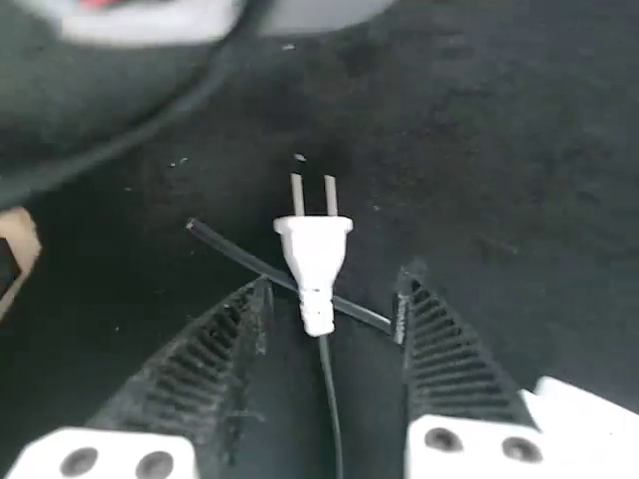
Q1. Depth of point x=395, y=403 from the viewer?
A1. 0.164 m

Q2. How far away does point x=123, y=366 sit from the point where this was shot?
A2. 0.155 m

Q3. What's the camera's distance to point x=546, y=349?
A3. 0.170 m

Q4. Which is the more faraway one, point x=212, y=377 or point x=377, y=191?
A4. point x=377, y=191

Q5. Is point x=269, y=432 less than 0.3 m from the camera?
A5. yes

